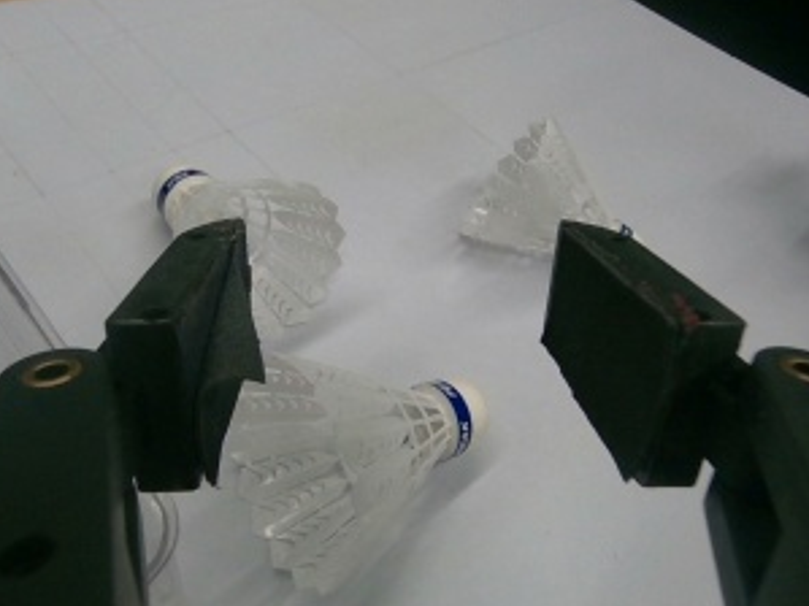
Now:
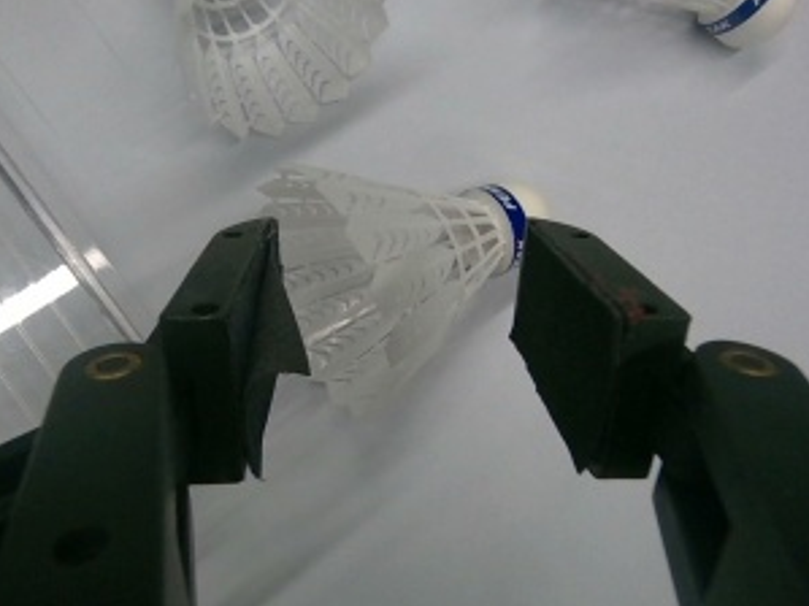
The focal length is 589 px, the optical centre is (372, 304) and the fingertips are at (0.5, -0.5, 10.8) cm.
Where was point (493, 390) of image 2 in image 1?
[457, 576]
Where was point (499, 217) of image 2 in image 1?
[443, 404]
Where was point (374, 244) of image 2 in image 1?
[337, 406]
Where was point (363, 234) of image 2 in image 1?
[328, 397]
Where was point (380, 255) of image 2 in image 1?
[342, 416]
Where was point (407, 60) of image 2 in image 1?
[357, 295]
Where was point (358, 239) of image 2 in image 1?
[324, 401]
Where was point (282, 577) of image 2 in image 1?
out of view
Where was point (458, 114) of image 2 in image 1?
[401, 334]
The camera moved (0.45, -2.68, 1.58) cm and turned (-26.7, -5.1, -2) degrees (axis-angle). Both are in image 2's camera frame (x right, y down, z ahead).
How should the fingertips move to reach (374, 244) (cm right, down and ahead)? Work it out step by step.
Match in image 1: (337, 406)
Lens distortion: small
Without the rotation = (337, 406) rotated by (26.7, 5.1, 2) degrees = (392, 125)
Disparity in y = 125 - 244 = -119 px
Pixels from centre = 125 - 304 = -179 px
Depth = (focal length * move down - pixels from centre * move ahead) / disparity = (589 * (-2.68) - (-179) * 1.58) / (-119) = (-1578.52 - (-282.82)) / (-119) = -1295.7 / (-119) = 10.9 cm
Right of the camera = (x - centre x) * depth / focal length = (374 - 372) * 10.9 / 589 = 0.0 cm
Down from the camera = (y - centre y) * depth / focal length = (244 - 304) * 10.9 / 589 = -1.1 cm
Offset = (right, down, depth) - fingertips = (0.0, -1.1, 10.9) - (0.5, -0.5, 10.8) = (-0.5, -0.6, 0.1) cm
Would closing now pinch that exact spot? yes
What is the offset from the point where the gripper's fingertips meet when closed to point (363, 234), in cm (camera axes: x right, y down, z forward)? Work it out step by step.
Match in image 1: (328, 397)
Lens distortion: small
Without the rotation = (328, 397) rotated by (26.7, 5.1, 2) degrees = (382, 115)
Disparity in y = 115 - 234 = -119 px
Pixels from centre = 115 - 304 = -189 px
Depth = (focal length * move down - pixels from centre * move ahead) / disparity = (589 * (-2.68) - (-189) * 1.58) / (-119) = (-1578.52 - (-298.62)) / (-119) = -1279.9 / (-119) = 10.8 cm
Right of the camera = (x - centre x) * depth / focal length = (363 - 372) * 10.8 / 589 = -0.2 cm
Down from the camera = (y - centre y) * depth / focal length = (234 - 304) * 10.8 / 589 = -1.3 cm
Offset = (right, down, depth) - fingertips = (-0.2, -1.3, 10.8) - (0.5, -0.5, 10.8) = (-0.7, -0.8, 0.0) cm
Would closing now pinch that exact spot? yes
